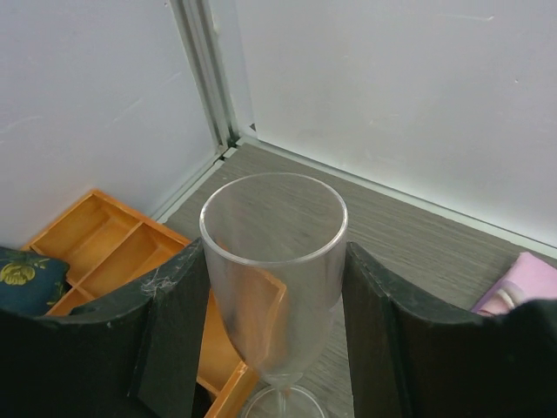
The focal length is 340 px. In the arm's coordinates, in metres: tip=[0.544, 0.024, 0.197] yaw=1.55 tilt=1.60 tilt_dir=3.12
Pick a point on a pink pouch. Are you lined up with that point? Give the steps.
Pink pouch: at (531, 279)
Spot straight below the gripper: (290, 371)
Gap right in the image ≈ 0.207 m
Gap up in the image ≈ 0.058 m
Image right, in the arm's axes = (cos(yaw), sin(yaw)) = (cos(1.55), sin(1.55)) = (0.021, 1.000)
Image up, in the arm's axes = (-sin(yaw), cos(yaw)) = (-1.000, 0.021)
Move = gap right · image right + gap up · image up = 0.207 · (0.021, 1.000) + 0.058 · (-1.000, 0.021) = (-0.054, 0.208) m
Goal = tip + move = (0.544, 0.024) + (-0.054, 0.208) = (0.490, 0.232) m
Distance to move = √((-0.054)² + 0.208²) = 0.215 m
Lined up (within 0.02 m)? 0.215 ≥ 0.02, so no
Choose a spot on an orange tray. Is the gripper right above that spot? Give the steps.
Orange tray: at (105, 239)
Spot straight below the gripper: (290, 371)
Gap right in the image ≈ -0.208 m
Gap up in the image ≈ 0.144 m
Image right, in the arm's axes = (cos(yaw), sin(yaw)) = (cos(1.55), sin(1.55)) = (0.021, 1.000)
Image up, in the arm's axes = (-sin(yaw), cos(yaw)) = (-1.000, 0.021)
Move = gap right · image right + gap up · image up = -0.208 · (0.021, 1.000) + 0.144 · (-1.000, 0.021) = (-0.148, -0.205) m
Goal = tip + move = (0.544, 0.024) + (-0.148, -0.205) = (0.396, -0.181) m
Distance to move = √((-0.148)² + (-0.205)²) = 0.253 m
Lined up (within 0.02 m)? 0.253 ≥ 0.02, so no
